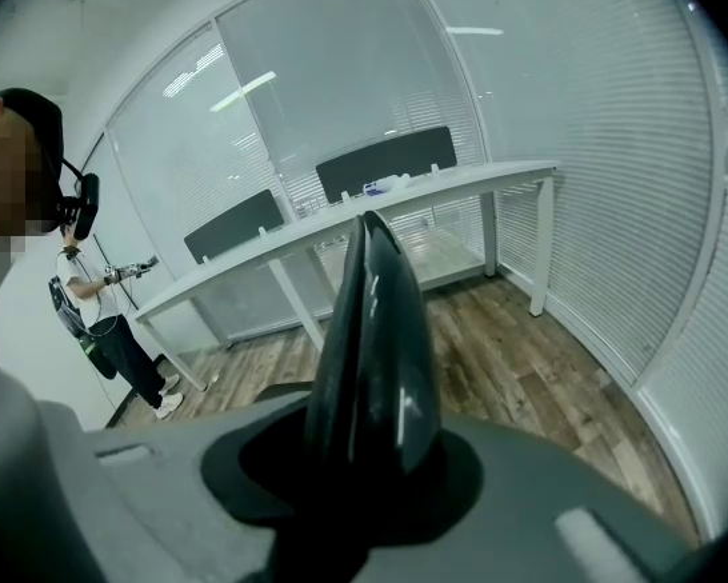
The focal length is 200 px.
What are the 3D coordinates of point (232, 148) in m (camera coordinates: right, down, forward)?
(-0.773, -0.879, 0.919)

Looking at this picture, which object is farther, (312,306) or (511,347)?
(312,306)

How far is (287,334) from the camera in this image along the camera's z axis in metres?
1.50

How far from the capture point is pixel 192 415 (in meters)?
0.95

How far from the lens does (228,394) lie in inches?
42.34

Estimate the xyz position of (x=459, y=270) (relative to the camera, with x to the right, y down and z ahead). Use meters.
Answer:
(0.701, -0.158, 1.417)

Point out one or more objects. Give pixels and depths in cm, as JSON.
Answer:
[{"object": "long white desk", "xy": [438, 191], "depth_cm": 58.9}]

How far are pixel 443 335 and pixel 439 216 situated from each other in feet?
2.43

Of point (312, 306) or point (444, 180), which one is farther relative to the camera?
point (312, 306)

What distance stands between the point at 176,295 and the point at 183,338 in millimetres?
1434

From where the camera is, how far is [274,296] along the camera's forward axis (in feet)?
4.71

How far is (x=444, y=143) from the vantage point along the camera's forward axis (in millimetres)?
957

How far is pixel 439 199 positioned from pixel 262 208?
1012 millimetres

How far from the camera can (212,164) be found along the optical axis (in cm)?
94.3

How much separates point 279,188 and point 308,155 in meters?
0.26

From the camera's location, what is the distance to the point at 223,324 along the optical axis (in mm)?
1537

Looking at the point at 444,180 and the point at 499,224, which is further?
the point at 499,224

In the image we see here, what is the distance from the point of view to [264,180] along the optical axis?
103.3cm
